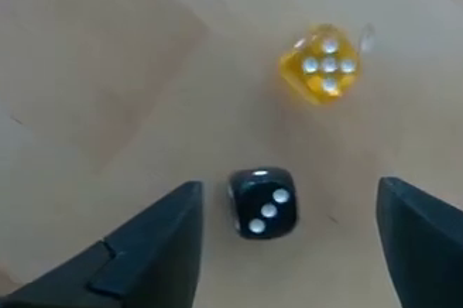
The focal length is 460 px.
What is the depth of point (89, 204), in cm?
10.8
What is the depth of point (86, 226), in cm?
10.9
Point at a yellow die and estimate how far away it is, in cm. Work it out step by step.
Position in the image: (319, 65)
Endpoints: (297, 91), (348, 40)
Size in the image = sqrt((348 - 297)^2 + (91 - 40)^2) = 72 px
True size ≈ 1.6 cm
Depth = focal length * true size / size in the image = 460 * 1.6 / 72 = 10.2 cm
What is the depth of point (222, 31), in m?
0.109
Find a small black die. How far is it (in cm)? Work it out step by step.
Position in the image: (263, 188)
Endpoints: (234, 207), (295, 199)
Size in the image = sqrt((295 - 234)^2 + (207 - 199)^2) = 62 px
True size ≈ 1.4 cm
Depth = focal length * true size / size in the image = 460 * 1.4 / 62 = 10.4 cm
